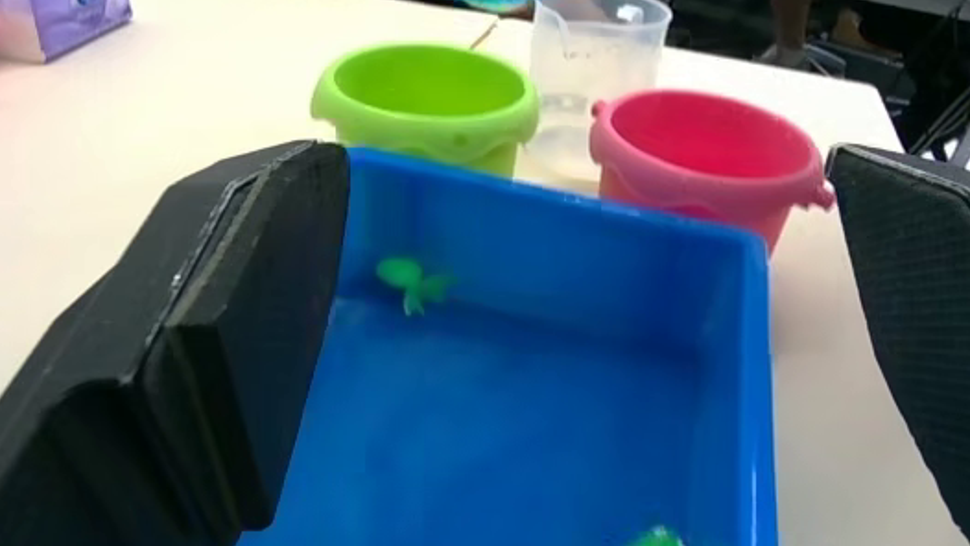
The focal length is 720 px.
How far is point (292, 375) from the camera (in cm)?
7.4
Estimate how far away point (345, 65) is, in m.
0.38
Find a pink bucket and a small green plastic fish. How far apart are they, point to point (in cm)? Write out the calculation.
Pink bucket: at (699, 155), depth: about 40.7 cm
Small green plastic fish: at (401, 272), depth: about 33.2 cm
Gap in the image plane: about 16.5 cm
Depth gap = 40.7 - 33.2 = 7.5 cm
Total distance = sqrt(gap in the image plane^2 + depth gap^2) = sqrt(16.5^2 + 7.5^2) = 18.1 cm
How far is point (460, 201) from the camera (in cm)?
31.6
